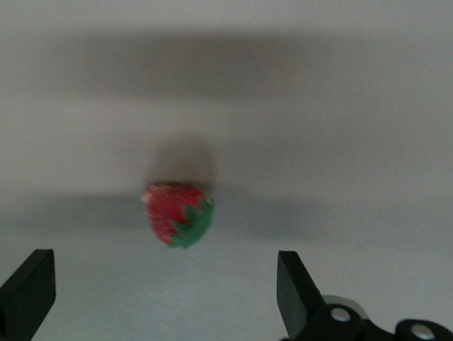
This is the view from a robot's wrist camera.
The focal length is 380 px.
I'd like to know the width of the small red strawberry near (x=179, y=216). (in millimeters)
approx. 30 mm
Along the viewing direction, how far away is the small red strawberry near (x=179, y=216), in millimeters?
approx. 171 mm
